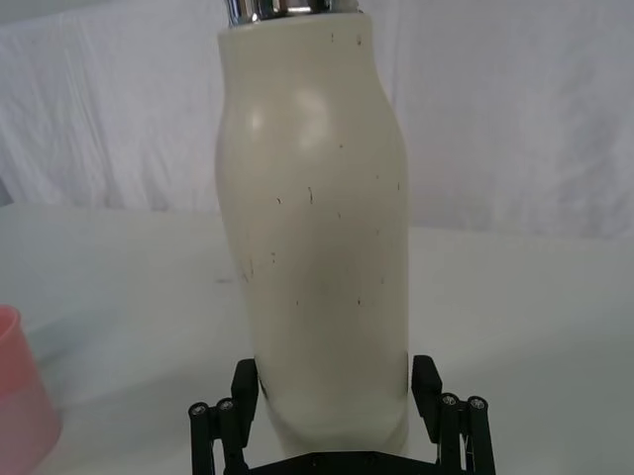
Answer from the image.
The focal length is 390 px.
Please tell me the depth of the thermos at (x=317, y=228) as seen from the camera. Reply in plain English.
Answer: The camera's distance to the thermos at (x=317, y=228) comes out to 11.0 cm.
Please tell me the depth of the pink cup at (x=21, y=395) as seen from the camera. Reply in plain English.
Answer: The camera's distance to the pink cup at (x=21, y=395) comes out to 21.0 cm.
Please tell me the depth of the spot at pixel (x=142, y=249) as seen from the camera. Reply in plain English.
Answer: The camera's distance to the spot at pixel (x=142, y=249) comes out to 50.7 cm.
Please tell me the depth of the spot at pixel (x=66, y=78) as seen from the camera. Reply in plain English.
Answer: The camera's distance to the spot at pixel (x=66, y=78) comes out to 65.9 cm.
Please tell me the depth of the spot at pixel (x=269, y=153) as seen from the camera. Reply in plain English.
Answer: The camera's distance to the spot at pixel (x=269, y=153) comes out to 10.5 cm.
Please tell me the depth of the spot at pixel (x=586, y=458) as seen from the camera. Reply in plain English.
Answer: The camera's distance to the spot at pixel (x=586, y=458) comes out to 19.6 cm.
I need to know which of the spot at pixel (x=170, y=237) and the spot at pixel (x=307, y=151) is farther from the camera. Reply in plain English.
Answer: Of the spot at pixel (x=170, y=237) and the spot at pixel (x=307, y=151), the one sitting further away is the spot at pixel (x=170, y=237).
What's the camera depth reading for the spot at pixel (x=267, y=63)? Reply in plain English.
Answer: The distance between the lens and the spot at pixel (x=267, y=63) is 10.1 cm.
